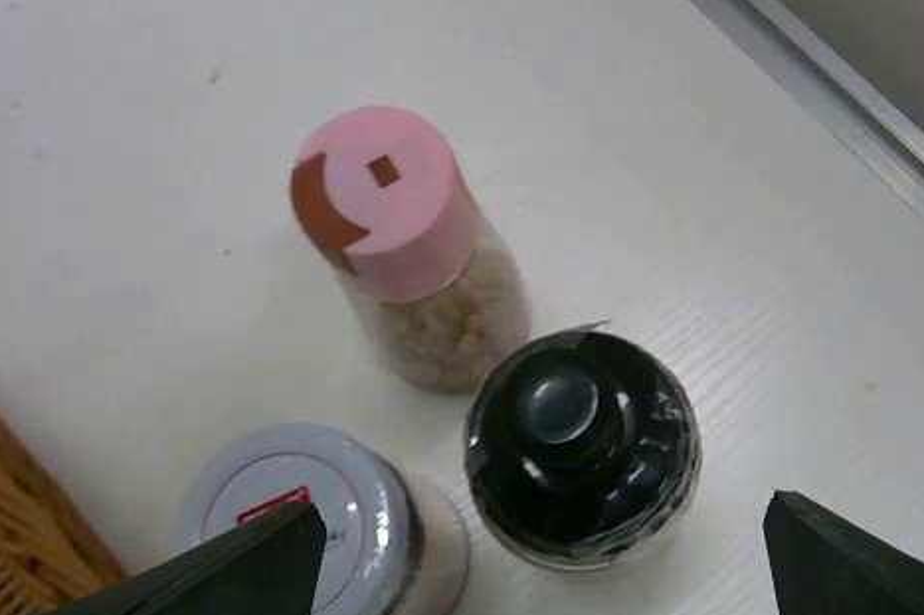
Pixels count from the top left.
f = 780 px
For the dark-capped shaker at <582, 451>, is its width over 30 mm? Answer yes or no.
yes
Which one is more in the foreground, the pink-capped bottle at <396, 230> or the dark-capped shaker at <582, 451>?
the dark-capped shaker
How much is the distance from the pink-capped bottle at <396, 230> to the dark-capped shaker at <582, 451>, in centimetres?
8.2 cm
